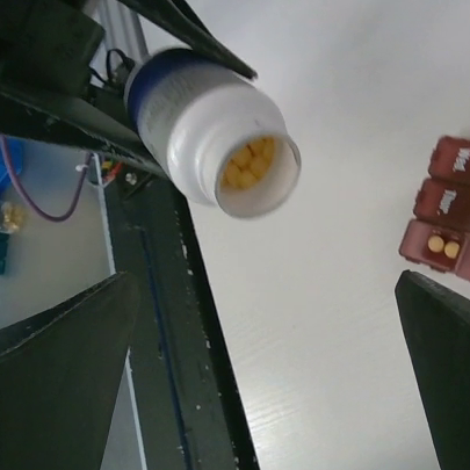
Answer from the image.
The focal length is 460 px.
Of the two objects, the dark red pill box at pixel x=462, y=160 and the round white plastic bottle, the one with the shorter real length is the dark red pill box.
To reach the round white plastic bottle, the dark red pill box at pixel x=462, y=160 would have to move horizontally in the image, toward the left.
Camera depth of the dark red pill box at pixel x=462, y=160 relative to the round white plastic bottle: farther.
